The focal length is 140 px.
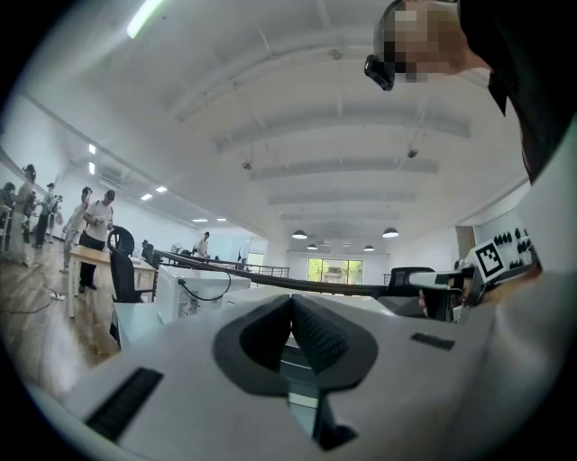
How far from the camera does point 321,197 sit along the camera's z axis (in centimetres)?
457.2

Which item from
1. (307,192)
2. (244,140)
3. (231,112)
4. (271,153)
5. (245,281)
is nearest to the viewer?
(245,281)

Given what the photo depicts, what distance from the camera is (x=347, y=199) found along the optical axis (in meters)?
4.28

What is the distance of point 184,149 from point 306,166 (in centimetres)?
291.0

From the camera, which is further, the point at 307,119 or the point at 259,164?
the point at 259,164

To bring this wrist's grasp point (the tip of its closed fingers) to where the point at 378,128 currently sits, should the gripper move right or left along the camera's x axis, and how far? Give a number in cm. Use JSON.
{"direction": "right", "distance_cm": 168.4}

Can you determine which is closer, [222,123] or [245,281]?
[245,281]

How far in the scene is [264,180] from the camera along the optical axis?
13.418 feet

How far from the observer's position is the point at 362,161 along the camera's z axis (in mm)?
2951

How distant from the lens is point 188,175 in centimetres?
228.2

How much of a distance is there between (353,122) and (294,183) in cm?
246.8

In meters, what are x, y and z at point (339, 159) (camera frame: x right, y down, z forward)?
(1.243, -1.715, 3.021)

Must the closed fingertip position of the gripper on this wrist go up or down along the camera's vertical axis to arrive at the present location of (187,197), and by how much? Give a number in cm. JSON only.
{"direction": "up", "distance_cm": 69.5}

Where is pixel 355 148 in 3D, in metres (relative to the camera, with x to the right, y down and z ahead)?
(1.488, -1.816, 2.592)

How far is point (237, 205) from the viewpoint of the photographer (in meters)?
3.75

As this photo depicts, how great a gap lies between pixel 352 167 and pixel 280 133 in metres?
1.95

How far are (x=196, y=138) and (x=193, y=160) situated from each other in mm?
525

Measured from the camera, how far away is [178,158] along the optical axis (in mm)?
2015

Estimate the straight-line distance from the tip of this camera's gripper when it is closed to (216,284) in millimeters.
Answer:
585

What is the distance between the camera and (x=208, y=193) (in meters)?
2.81

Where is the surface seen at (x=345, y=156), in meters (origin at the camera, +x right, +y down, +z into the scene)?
(1.358, -1.752, 2.885)

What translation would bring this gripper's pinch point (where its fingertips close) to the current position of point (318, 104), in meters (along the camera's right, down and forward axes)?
(0.495, -2.151, 1.676)

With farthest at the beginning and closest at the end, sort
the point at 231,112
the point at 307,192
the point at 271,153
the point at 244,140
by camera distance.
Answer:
1. the point at 307,192
2. the point at 271,153
3. the point at 244,140
4. the point at 231,112

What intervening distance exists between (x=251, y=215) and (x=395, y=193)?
15.747ft

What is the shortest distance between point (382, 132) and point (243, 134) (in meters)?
2.84

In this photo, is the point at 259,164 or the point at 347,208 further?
the point at 347,208

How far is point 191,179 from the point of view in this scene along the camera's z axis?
7.736 feet
